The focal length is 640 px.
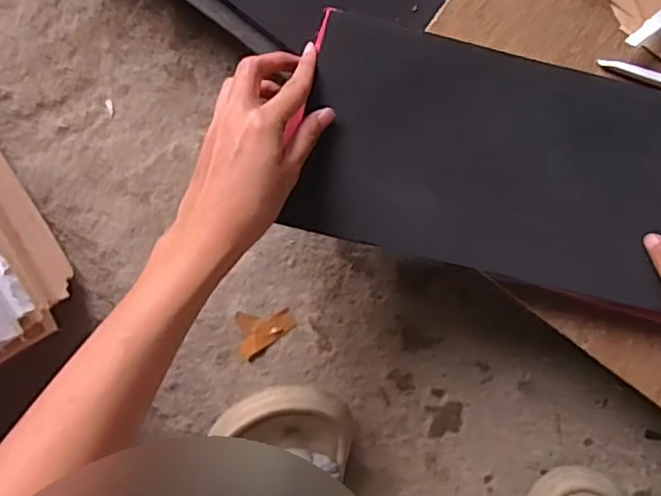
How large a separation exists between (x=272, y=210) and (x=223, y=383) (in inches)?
7.82

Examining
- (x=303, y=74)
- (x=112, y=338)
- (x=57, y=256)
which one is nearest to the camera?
(x=112, y=338)

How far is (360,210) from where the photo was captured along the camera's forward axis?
0.44 metres

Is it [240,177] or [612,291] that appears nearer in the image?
[240,177]

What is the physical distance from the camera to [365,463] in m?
0.55

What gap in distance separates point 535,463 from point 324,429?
183 mm

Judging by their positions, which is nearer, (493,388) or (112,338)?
(112,338)

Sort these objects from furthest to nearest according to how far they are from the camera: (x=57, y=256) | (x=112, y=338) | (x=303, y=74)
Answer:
(x=57, y=256)
(x=303, y=74)
(x=112, y=338)

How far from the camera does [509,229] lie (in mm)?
451

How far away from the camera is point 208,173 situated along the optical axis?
0.40 m

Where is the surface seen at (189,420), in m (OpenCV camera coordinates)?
(-0.105, 0.129, 0.547)

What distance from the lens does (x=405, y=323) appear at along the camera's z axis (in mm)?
538

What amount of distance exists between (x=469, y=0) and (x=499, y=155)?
11.8 cm

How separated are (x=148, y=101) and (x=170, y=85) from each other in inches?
0.86

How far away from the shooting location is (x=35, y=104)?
532 mm

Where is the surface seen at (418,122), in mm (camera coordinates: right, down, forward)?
(62, -89, 443)

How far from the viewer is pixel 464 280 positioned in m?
0.53

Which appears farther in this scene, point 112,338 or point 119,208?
point 119,208

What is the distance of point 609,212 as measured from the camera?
1.446 ft

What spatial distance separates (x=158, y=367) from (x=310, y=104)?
0.611 ft

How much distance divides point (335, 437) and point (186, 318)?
0.19m

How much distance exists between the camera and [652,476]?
21.47 inches

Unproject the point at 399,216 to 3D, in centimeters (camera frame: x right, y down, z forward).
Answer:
(4.9, -2.3, 44.8)
